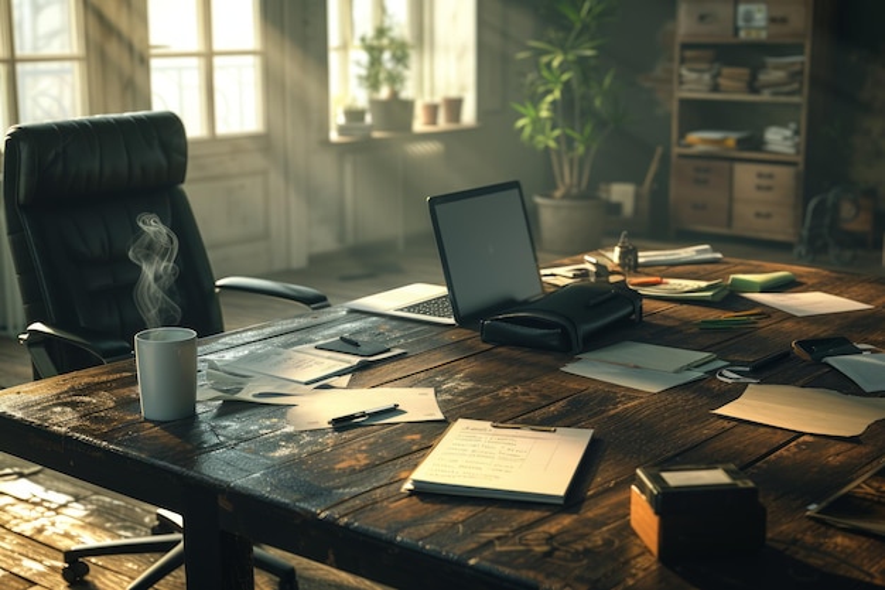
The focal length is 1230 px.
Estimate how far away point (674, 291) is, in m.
2.936
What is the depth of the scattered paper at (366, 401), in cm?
205.3
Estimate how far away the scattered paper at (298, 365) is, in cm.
231.8
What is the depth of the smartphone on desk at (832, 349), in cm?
238.7
